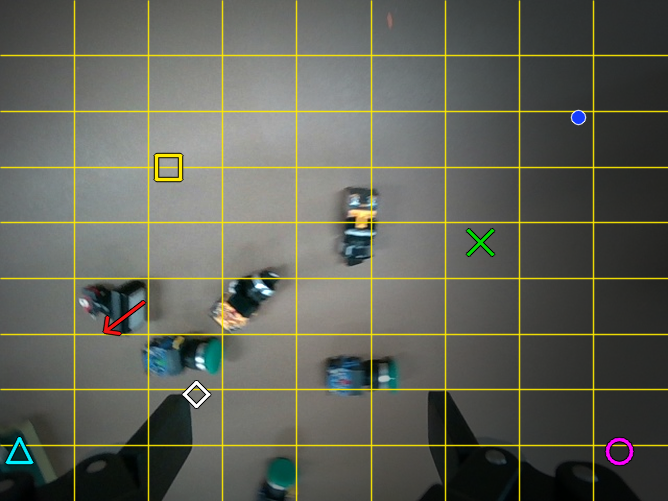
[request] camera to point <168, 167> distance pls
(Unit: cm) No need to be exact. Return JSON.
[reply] {"value_cm": 40}
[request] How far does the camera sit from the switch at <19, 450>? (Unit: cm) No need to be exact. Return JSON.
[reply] {"value_cm": 46}
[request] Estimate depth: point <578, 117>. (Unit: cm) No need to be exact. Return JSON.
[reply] {"value_cm": 39}
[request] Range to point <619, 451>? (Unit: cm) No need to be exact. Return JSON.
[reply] {"value_cm": 52}
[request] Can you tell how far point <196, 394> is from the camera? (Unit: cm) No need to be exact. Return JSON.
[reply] {"value_cm": 48}
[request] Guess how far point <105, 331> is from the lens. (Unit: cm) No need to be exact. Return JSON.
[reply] {"value_cm": 45}
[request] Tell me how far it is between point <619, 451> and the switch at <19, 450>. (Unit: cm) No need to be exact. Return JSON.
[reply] {"value_cm": 73}
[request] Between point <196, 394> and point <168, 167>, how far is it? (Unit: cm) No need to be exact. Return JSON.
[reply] {"value_cm": 26}
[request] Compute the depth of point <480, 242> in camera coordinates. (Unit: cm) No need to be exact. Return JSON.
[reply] {"value_cm": 43}
